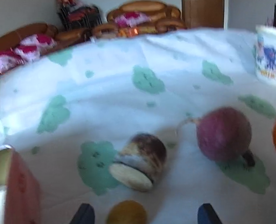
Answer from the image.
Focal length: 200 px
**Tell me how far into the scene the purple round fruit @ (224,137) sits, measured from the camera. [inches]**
It's 5.6 inches away.

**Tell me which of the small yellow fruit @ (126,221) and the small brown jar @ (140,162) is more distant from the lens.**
The more distant is the small brown jar.

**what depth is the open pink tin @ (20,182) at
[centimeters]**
It's about 12.7 centimeters away.

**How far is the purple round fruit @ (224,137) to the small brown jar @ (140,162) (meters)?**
approx 0.069 meters

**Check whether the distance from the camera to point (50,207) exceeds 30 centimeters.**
no

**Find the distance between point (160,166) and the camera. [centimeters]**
Somewhere near 14.3 centimeters.

